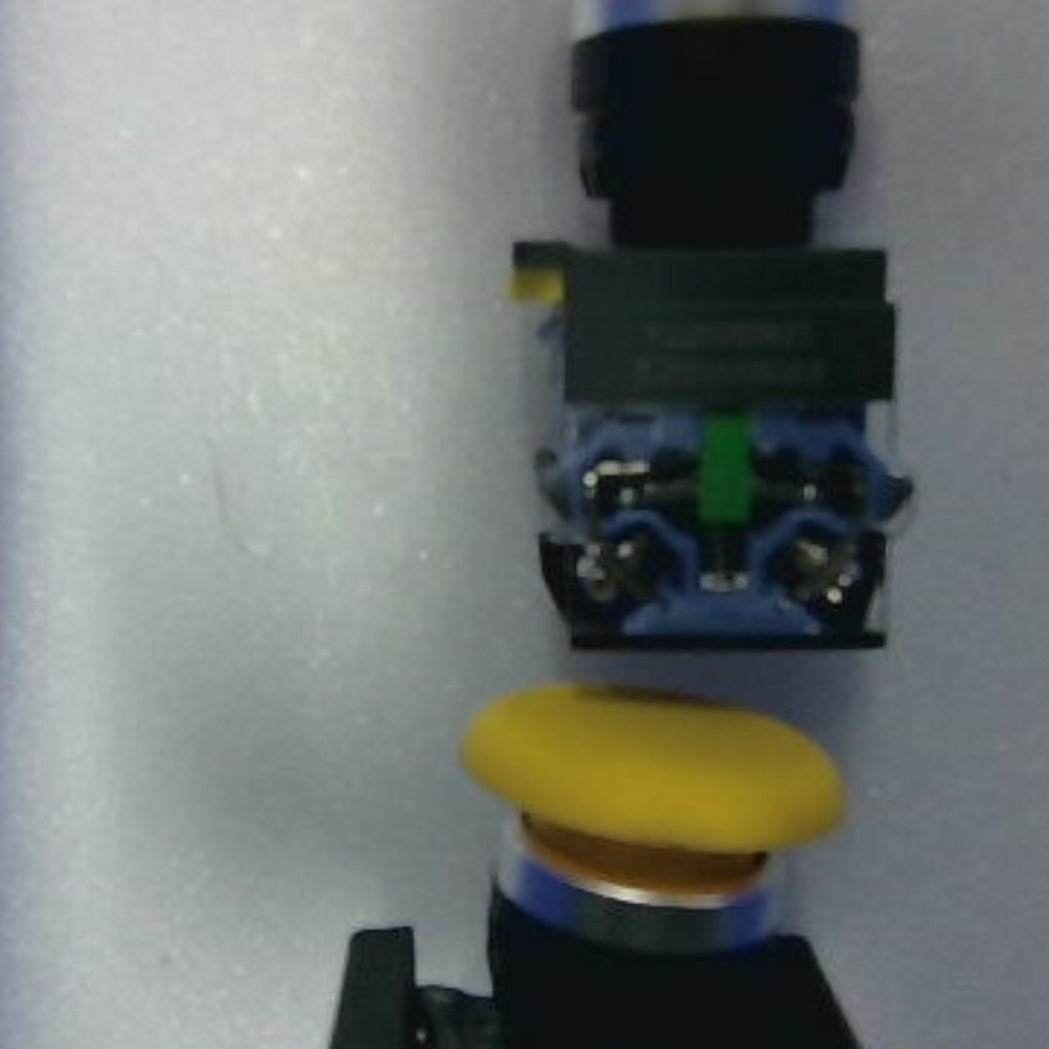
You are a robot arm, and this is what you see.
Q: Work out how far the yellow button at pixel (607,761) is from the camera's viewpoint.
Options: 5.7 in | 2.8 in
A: 5.7 in
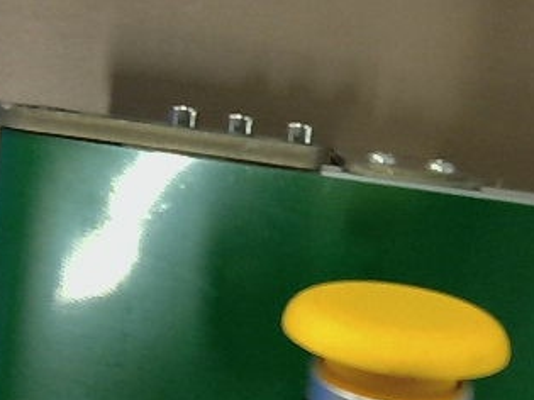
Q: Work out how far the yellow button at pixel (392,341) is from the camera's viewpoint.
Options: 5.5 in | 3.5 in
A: 5.5 in
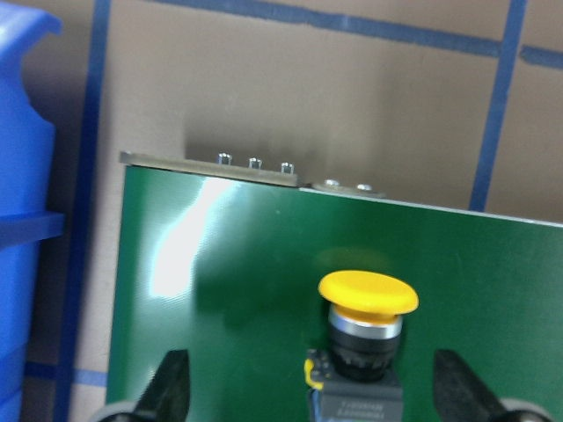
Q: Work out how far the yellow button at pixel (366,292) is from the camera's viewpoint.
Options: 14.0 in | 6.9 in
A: 6.9 in
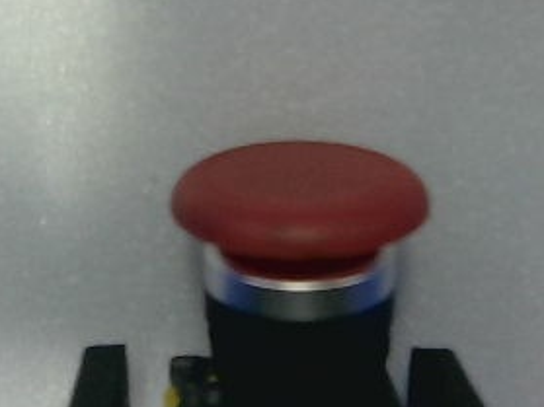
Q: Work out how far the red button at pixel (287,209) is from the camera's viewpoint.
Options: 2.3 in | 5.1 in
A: 5.1 in
